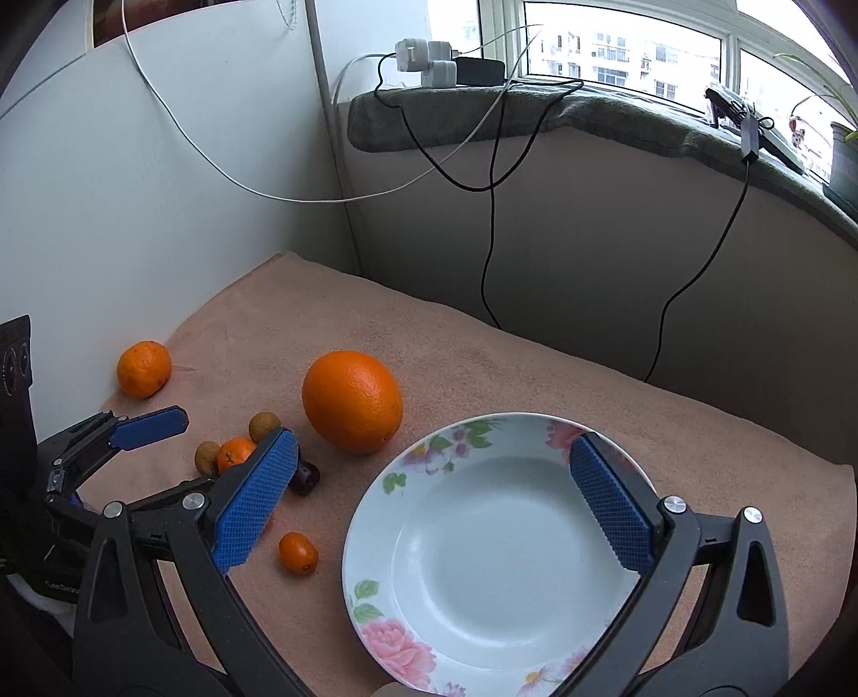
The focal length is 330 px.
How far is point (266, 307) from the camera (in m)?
0.35
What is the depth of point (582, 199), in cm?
29.2
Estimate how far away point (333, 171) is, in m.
0.46
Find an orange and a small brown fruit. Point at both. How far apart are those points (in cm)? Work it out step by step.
Orange: at (349, 395), depth ≈ 19.0 cm
Small brown fruit: at (207, 451), depth ≈ 20.1 cm
Offset across the image ≈ 13.6 cm
Depth offset = 20.1 - 19.0 = 1.1 cm
Straight-line distance = √(offset across the image² + depth offset²) = √(13.6² + 1.1²) = 13.6 cm
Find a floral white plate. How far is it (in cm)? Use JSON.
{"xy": [483, 577], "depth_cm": 15.1}
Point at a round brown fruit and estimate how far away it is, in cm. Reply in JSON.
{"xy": [263, 422], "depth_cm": 22.3}
